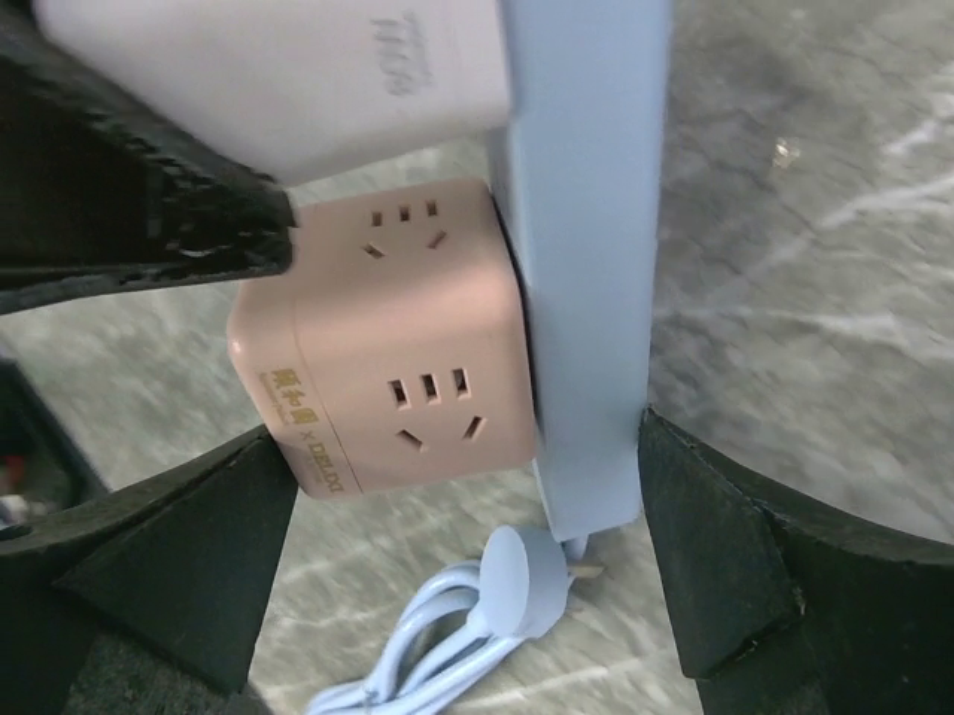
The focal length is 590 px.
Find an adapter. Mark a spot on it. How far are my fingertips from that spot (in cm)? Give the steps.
Where the fingertips would meet: at (467, 427), depth ≈ 14.9 cm
Adapter: at (379, 356), depth ≈ 10.8 cm
Forward = object depth - fingertip depth = 10.8 - 14.9 = -4.1 cm
Right of the fingertips ≈ -1.5 cm
Down from the fingertips ≈ -1.8 cm
Straight-line distance = sqrt(forward^2 + right^2 + down^2) = sqrt((-4.1)^2 + (-1.5)^2 + (-1.8)^2) = 4.7 cm
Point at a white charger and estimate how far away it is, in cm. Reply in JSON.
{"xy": [306, 90], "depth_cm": 7.7}
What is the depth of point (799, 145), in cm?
16.2
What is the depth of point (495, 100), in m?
0.084
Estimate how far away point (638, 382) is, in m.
0.130
